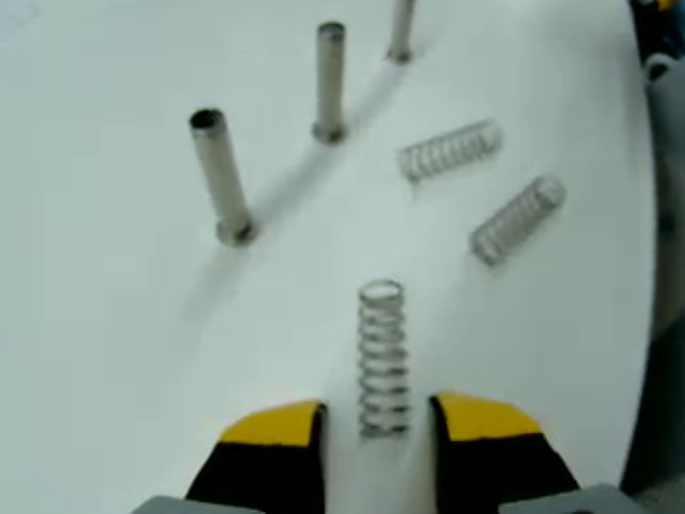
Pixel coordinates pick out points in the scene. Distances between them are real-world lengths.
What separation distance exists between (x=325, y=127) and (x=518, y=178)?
0.096m

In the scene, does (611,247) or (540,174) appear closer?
(611,247)

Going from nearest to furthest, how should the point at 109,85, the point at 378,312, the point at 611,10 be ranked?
the point at 378,312 < the point at 109,85 < the point at 611,10

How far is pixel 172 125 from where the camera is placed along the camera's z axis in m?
0.201

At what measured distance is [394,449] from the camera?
0.406 feet

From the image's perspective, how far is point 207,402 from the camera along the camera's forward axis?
13.0cm

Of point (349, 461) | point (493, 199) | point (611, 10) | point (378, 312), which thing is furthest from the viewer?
point (611, 10)

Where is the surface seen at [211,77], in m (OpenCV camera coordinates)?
(-0.079, -0.104, 0.223)

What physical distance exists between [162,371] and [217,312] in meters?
0.030

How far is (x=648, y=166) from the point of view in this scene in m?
0.196

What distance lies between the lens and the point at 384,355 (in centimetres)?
14.1

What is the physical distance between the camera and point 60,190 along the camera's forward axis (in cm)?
17.6

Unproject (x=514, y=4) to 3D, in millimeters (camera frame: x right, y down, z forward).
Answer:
(154, -223, 302)

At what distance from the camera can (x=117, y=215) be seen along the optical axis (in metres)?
0.169

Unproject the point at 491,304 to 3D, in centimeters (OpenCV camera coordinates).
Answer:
(5.6, 1.9, 15.1)

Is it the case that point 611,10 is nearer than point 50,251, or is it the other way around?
point 50,251

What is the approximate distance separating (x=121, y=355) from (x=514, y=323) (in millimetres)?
146

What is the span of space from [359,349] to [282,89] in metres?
0.150

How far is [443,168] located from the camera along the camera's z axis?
185 mm

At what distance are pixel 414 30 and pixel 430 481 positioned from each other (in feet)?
0.891

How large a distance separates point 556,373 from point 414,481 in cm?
6.4

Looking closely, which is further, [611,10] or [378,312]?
[611,10]

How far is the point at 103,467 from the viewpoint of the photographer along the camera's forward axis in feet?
0.374
